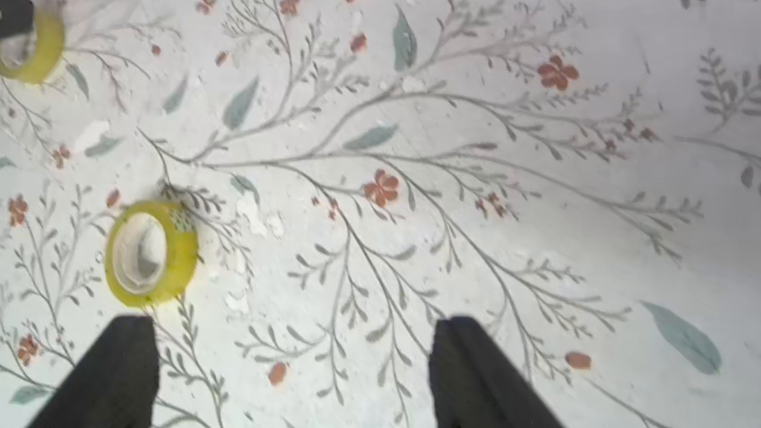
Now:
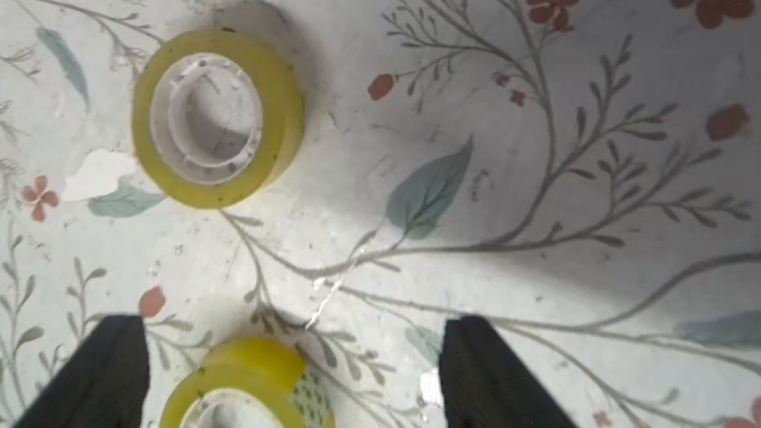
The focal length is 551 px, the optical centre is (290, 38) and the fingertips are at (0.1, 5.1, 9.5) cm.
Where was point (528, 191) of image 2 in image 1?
[281, 94]
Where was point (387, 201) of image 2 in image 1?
[222, 115]
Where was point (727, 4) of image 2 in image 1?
out of view
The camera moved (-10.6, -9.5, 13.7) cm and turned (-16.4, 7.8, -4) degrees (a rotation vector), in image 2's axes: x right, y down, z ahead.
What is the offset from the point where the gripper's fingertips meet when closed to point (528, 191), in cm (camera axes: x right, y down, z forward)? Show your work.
Match in image 1: (281, 94)
Lens distortion: small
Without the rotation = (281, 94) rotated by (16.4, -7.8, 4) degrees = (206, -69)
Parallax in x = 206 - 528 = -322 px
Pixels from centre = 206 - 290 = -84 px
Depth = (focal length * move right - pixels from centre * move ahead) / parallax = (551 * (-10.6) - (-84) * 13.7) / (-322) = (-5840.6 - (-1150.8)) / (-322) = -4689.8 / (-322) = 14.6 cm
Right of the camera ≈ 6.3 cm
Down from the camera ≈ 3.8 cm
Offset = (right, down, depth) - fingertips = (6.3, 3.8, 14.6) - (0.1, 5.1, 9.5) = (6.2, -1.3, 5.1) cm
Is that point where the fingertips would close? no
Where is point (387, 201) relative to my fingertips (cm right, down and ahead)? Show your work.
Match in image 1: (222, 115)
Lens distortion: small
Without the rotation = (222, 115) rotated by (16.4, -7.8, 4) degrees = (144, -52)
Parallax in y = -52 - 201 = -253 px
Pixels from centre = -52 - 38 = -90 px
Depth = (focal length * move down - pixels from centre * move ahead) / parallax = (551 * (-9.5) - (-90) * 13.7) / (-253) = (-5234.5 - (-1233)) / (-253) = -4001.5 / (-253) = 15.8 cm
Right of the camera ≈ 2.8 cm
Down from the camera ≈ 4.4 cm
Offset = (right, down, depth) - fingertips = (2.8, 4.4, 15.8) - (0.1, 5.1, 9.5) = (2.7, -0.7, 6.3) cm
Is that point where the fingertips would close? no
